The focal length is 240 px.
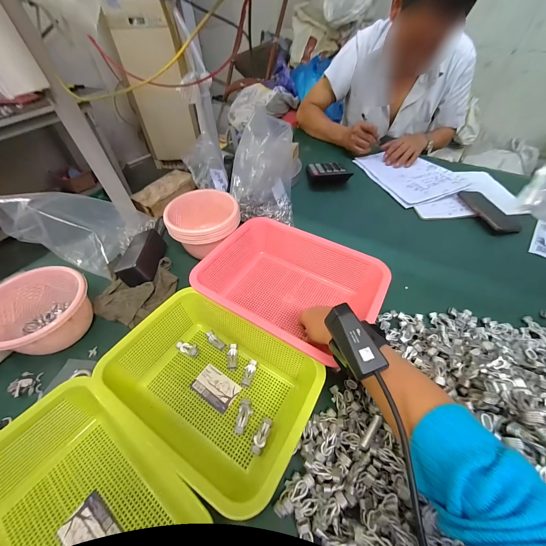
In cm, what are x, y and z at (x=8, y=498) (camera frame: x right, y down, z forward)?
(-30.9, 26.4, 28.5)

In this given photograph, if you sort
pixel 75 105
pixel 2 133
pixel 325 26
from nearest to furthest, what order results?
pixel 75 105 < pixel 2 133 < pixel 325 26

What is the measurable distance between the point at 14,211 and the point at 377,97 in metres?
1.058

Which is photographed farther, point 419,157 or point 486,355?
point 419,157

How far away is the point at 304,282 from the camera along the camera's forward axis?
19.91 inches

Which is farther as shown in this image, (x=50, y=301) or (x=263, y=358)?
(x=50, y=301)

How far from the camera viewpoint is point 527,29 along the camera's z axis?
3.629 ft

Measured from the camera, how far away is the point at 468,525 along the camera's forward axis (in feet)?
0.502

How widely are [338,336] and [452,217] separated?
57.9 cm

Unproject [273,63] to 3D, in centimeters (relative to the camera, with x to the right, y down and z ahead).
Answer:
(0.4, -117.9, 137.1)

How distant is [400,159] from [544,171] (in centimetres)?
73.3

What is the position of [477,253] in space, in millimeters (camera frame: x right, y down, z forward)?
(464, -44, 552)

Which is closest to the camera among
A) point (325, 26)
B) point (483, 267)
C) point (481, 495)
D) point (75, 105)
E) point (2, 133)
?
point (481, 495)

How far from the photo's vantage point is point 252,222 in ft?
1.702

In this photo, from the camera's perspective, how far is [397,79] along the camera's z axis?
2.568 ft

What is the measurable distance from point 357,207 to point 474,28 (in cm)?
139.7

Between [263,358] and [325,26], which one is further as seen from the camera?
[325,26]

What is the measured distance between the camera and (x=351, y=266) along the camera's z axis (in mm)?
468

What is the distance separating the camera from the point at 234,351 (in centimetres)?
40.7

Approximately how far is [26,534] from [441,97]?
1.340 metres

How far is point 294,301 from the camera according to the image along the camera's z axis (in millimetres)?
477

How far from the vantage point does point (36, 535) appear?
0.970 feet

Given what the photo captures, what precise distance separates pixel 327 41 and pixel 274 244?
153.5 centimetres
